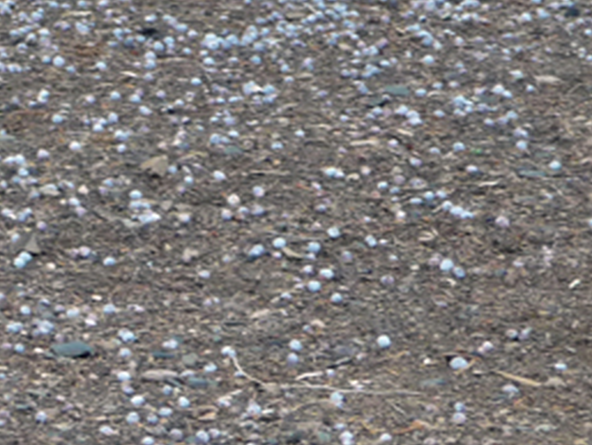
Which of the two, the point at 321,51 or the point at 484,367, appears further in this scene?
the point at 321,51

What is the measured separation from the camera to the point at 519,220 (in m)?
4.83

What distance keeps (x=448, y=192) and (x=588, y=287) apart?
0.62 metres

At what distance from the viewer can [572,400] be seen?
4.03 metres

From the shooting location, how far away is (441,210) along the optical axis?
4.86 m

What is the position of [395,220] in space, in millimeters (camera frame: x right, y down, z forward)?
(278, -8, 4811)

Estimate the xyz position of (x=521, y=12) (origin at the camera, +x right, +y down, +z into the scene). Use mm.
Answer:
(828, -783, 6289)

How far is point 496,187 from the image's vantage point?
197 inches

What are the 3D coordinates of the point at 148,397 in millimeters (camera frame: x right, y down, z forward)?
(-349, 417, 3905)

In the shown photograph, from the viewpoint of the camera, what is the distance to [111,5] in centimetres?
625

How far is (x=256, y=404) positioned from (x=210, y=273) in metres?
0.67

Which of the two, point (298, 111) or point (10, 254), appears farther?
point (298, 111)

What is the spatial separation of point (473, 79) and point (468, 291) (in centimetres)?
141

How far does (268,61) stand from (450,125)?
770 mm

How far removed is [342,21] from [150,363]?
2436 millimetres

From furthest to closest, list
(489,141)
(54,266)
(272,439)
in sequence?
(489,141) → (54,266) → (272,439)

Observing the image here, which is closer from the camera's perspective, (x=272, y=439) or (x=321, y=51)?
(x=272, y=439)

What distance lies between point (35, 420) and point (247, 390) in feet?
1.71

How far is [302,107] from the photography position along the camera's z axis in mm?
5493

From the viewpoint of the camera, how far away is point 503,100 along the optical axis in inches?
219

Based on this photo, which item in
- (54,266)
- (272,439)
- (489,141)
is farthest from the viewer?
(489,141)

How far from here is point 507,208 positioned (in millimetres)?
4892

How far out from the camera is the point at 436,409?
395cm
